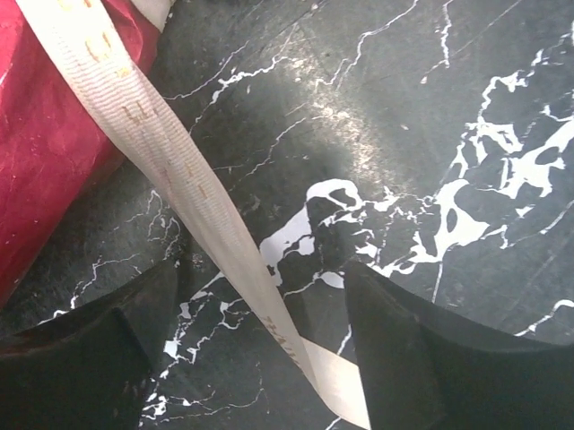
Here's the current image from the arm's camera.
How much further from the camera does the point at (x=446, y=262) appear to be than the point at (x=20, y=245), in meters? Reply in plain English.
0.082 meters behind.
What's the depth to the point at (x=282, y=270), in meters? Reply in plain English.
0.163 meters or so.
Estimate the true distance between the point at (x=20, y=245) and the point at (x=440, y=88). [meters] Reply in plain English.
Roughly 0.143 meters.
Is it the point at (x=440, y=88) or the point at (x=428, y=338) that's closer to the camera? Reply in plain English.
Going with the point at (x=428, y=338).
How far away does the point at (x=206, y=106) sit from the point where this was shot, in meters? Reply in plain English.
I'd say 0.144 meters.
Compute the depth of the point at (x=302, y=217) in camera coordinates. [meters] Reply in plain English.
The camera is 0.157 meters from the point at (x=302, y=217).
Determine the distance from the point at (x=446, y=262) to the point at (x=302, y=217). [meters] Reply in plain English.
Best guess: 0.063 meters.
